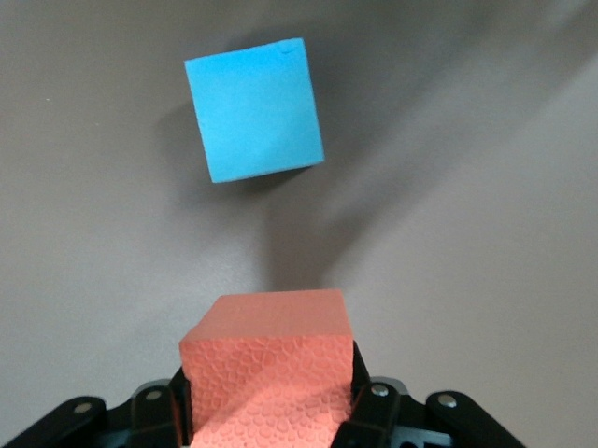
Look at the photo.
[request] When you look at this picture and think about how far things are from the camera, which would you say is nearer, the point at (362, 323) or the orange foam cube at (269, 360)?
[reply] The orange foam cube at (269, 360).
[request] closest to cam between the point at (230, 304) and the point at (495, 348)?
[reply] The point at (230, 304).
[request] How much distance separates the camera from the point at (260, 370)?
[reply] About 0.118 m.
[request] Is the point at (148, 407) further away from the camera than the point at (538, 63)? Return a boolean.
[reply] False
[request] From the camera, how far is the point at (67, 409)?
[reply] About 0.106 m.
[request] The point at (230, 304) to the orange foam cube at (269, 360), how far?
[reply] About 0.043 m.
